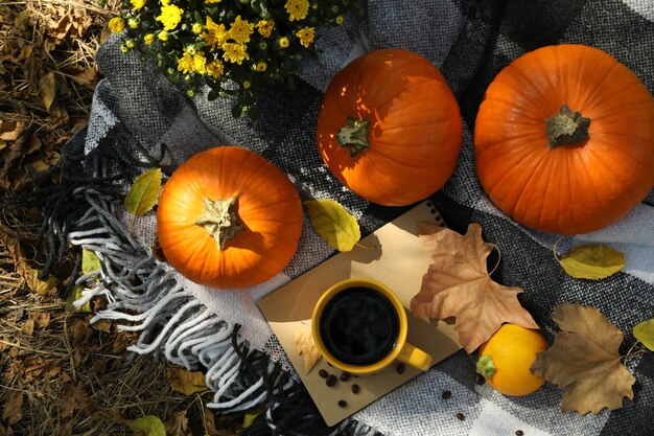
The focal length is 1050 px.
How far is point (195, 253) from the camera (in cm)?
104.6
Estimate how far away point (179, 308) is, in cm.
113.7
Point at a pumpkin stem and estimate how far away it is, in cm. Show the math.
Location: (220, 220)
Edges: (216, 200), (224, 249)
Span in the image = √((224 − 216)² + (249 − 200)²) = 50 px
Real span ≈ 4.8 cm
Depth = focal length × real span ÷ span in the image = 1050 × 4.8 ÷ 50 = 100.8 cm
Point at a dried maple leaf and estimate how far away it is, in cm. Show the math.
Location: (465, 287)
Edges: (422, 224), (495, 330)
Span in the image = √((495 − 422)² + (330 − 224)²) = 129 px
Real span ≈ 13.4 cm
Depth = focal length × real span ÷ span in the image = 1050 × 13.4 ÷ 129 = 109.1 cm
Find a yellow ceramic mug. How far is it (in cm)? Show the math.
Location: (364, 328)
Edges: (318, 301), (429, 366)
Span in the image = √((429 − 318)² + (366 − 301)²) = 129 px
Real span ≈ 13.2 cm
Depth = focal length × real span ÷ span in the image = 1050 × 13.2 ÷ 129 = 107.4 cm
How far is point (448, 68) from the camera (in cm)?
110.5
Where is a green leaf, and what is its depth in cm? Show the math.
Location: (592, 261)
Edges: (559, 262), (624, 260)
Span in the image = √((624 − 559)² + (262 − 260)²) = 65 px
Real span ≈ 6.6 cm
Depth = focal length × real span ÷ span in the image = 1050 × 6.6 ÷ 65 = 106.6 cm
